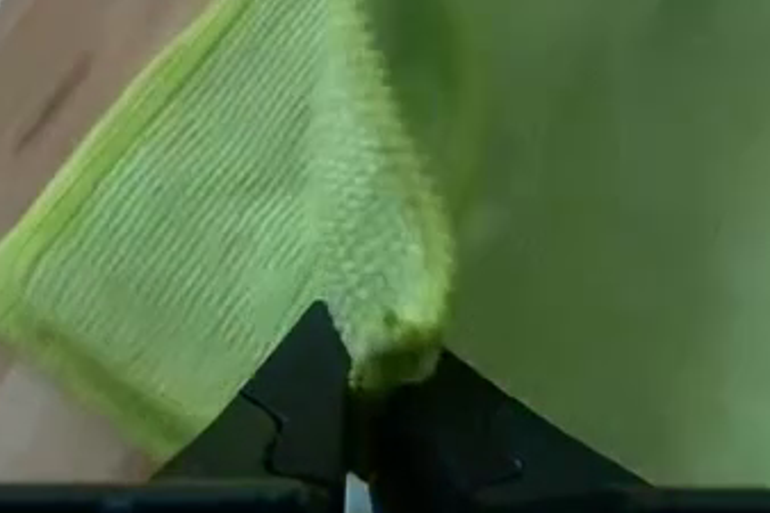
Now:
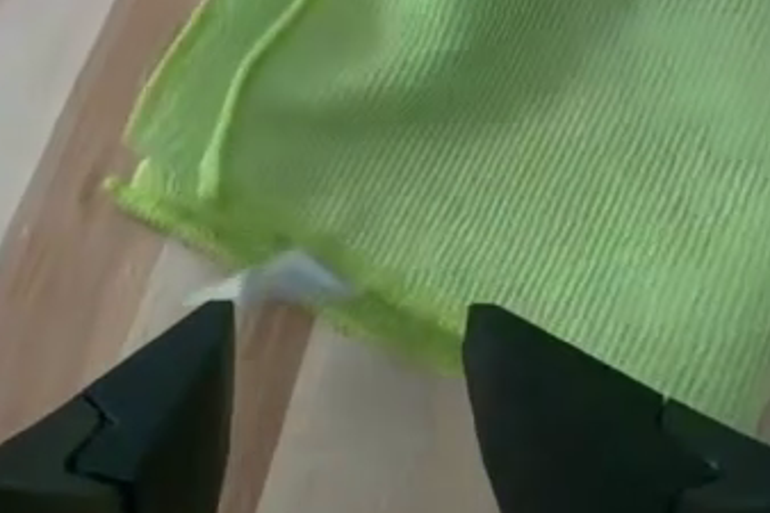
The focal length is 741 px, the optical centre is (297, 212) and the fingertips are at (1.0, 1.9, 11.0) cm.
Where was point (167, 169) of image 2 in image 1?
[27, 270]
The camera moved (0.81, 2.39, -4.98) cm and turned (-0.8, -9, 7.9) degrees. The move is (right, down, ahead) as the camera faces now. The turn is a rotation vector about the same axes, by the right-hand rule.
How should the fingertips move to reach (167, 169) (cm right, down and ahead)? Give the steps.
Match in image 1: (27, 270)
Lens distortion: small
Corrected for the turn = (27, 270) rotated by (0.8, 9, -7.9) degrees = (162, 285)
Disparity in y = 285 - 169 = 116 px
Pixels from centre = 285 - 212 = 73 px
Depth = (focal length · move down - pixels from centre · move ahead) / disparity = (741 · 2.39 - 73 · (-4.98)) / 116 = (1770.99 - (-363.54)) / 116 = 2134.53 / 116 = 18.4 cm
Right of the camera = (x - centre x) · depth / focal length = (167 - 297) · 18.4 / 741 = -3.2 cm
Down from the camera = (y - centre y) · depth / focal length = (169 - 212) · 18.4 / 741 = -1.1 cm
From the fingertips = (right, down, depth) - fingertips = (-3.2, -1.1, 18.4) - (1.0, 1.9, 11.0) = (-4.2, -3.0, 7.4) cm
Would the fingertips close on that exact spot? no
